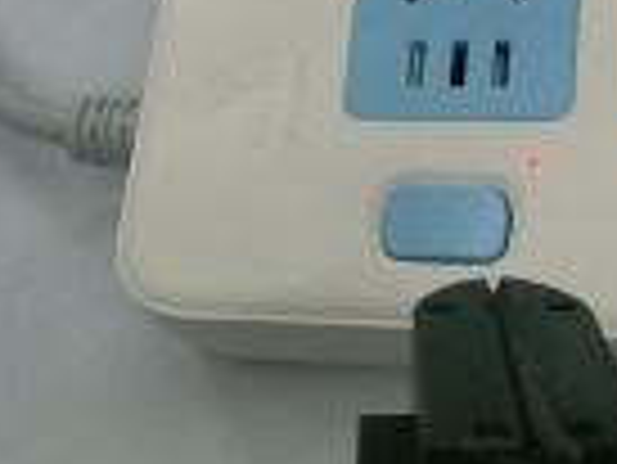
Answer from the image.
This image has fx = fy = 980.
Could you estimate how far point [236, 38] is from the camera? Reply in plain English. The camera sees point [236, 38] at a depth of 16 cm.
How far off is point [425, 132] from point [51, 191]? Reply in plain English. The distance from point [51, 191] to point [425, 132] is 8 cm.
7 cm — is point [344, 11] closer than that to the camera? Nope.
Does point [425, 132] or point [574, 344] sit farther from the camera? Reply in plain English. Between point [574, 344] and point [425, 132], the one that lies farther from the camera is point [425, 132].
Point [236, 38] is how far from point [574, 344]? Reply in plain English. The Euclidean distance from point [574, 344] to point [236, 38] measures 9 cm.
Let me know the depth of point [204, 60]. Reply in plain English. From the lens, point [204, 60] is about 16 cm away.
